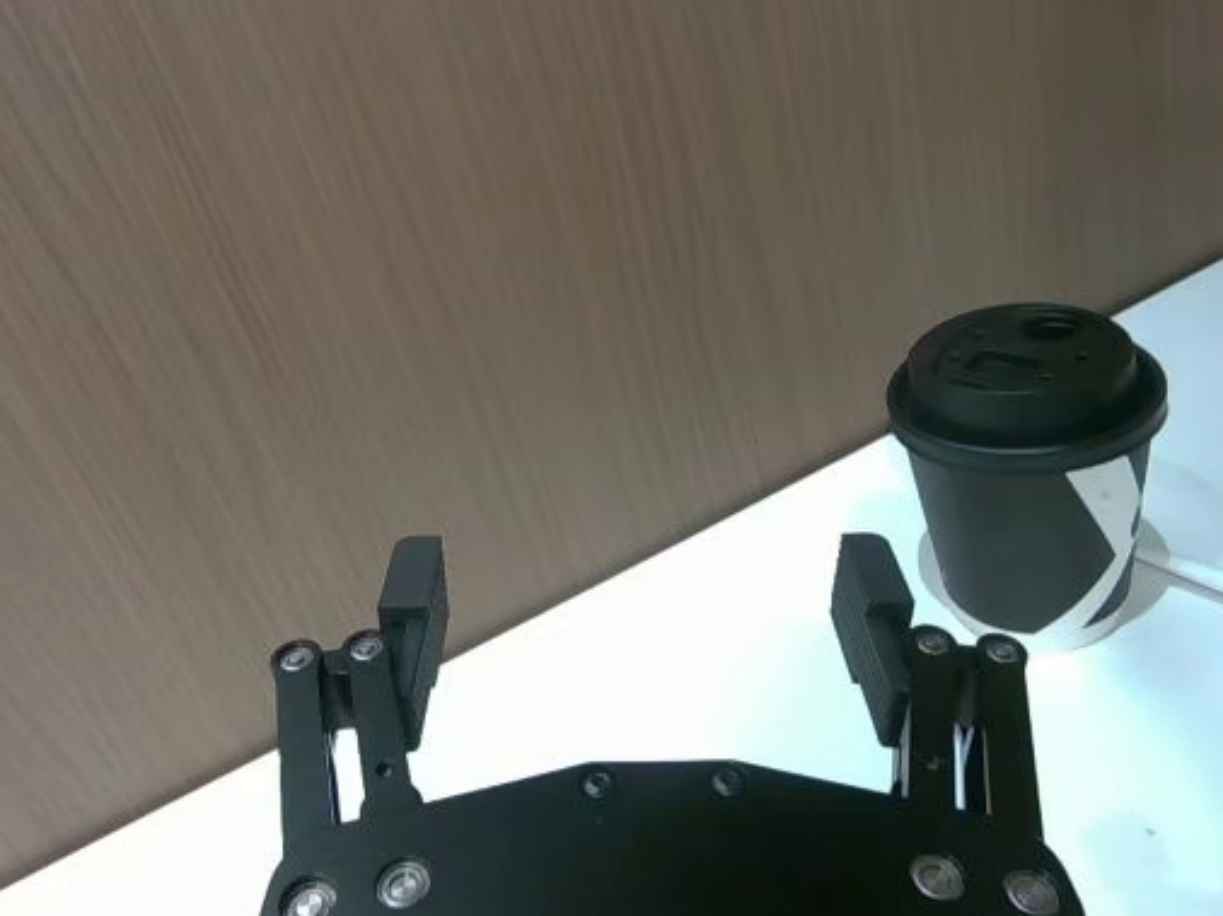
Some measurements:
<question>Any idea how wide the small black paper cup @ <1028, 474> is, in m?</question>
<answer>0.072 metres</answer>
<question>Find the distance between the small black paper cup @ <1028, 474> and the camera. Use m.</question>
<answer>0.294 metres</answer>
